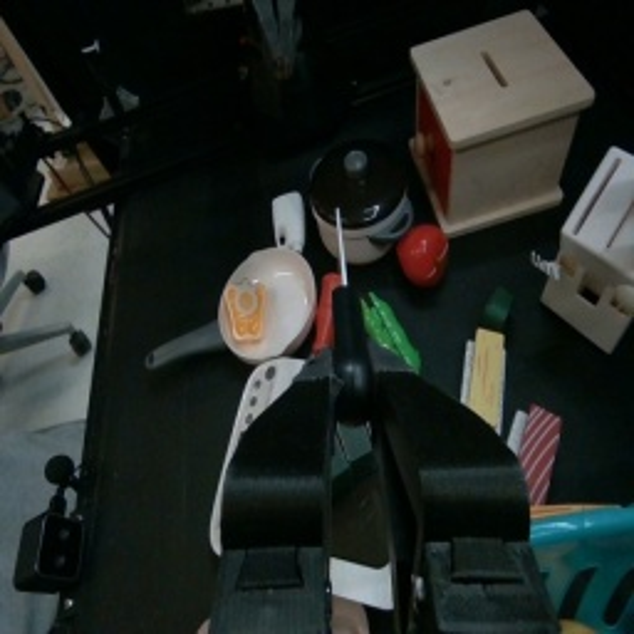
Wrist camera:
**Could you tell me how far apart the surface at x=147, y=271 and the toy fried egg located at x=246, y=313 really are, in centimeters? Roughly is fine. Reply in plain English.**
19 cm or so.

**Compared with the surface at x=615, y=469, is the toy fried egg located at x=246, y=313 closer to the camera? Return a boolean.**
false

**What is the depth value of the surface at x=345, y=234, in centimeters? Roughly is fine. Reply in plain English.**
Its depth is about 44 cm.

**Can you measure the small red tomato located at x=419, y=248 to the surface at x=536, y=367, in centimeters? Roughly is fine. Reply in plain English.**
Roughly 15 cm in a straight line.

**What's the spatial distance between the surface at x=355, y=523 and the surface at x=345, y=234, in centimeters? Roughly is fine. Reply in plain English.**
Roughly 23 cm.

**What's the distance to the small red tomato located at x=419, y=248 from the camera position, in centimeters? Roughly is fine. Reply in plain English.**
The depth is 43 cm.

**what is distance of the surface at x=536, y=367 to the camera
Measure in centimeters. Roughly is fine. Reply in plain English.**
It's 39 cm away.

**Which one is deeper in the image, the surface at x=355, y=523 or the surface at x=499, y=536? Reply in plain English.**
I'd go with the surface at x=355, y=523.

